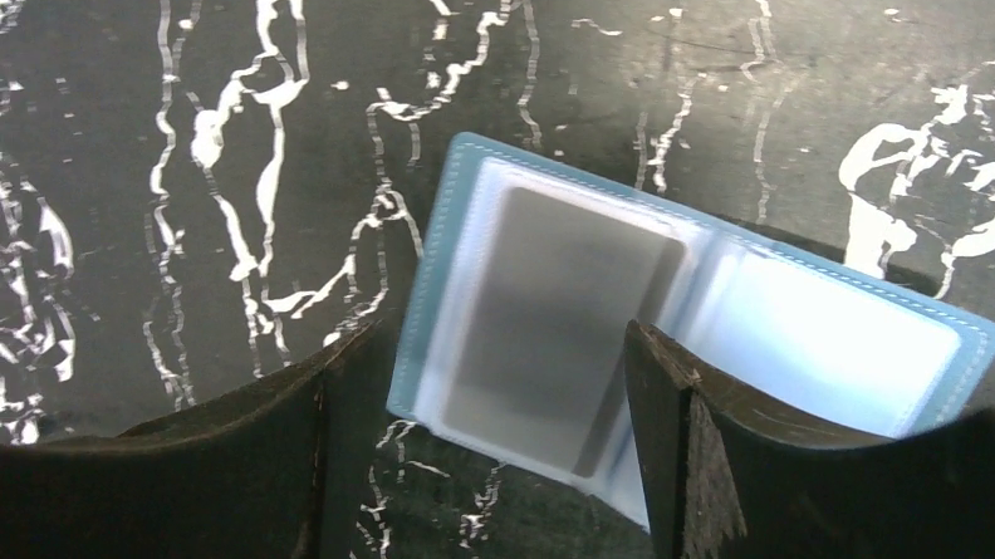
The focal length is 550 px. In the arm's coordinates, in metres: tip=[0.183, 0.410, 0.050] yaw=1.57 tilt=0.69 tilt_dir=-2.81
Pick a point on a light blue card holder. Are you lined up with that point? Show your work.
Light blue card holder: pixel (567, 255)
Going straight down, the gripper lands at: (531, 303)
Offset right in the picture ≈ 0.012 m
Offset up in the picture ≈ 0.016 m
Picture right, in the arm's axes = (cos(yaw), sin(yaw)) = (cos(1.57), sin(1.57)) = (0.001, 1.000)
Picture up, in the arm's axes = (-sin(yaw), cos(yaw)) = (-1.000, 0.001)
Move = offset right * picture right + offset up * picture up = 0.012 * (0.001, 1.000) + 0.016 * (-1.000, 0.001) = (-0.016, 0.012) m
Goal = tip + move = (0.183, 0.410) + (-0.016, 0.012) = (0.167, 0.422) m
Distance to move = sqrt((-0.016)^2 + 0.012^2) = 0.02000 m
Lined up (within 0.02 m)? 0.02000 >= 0.02, so no
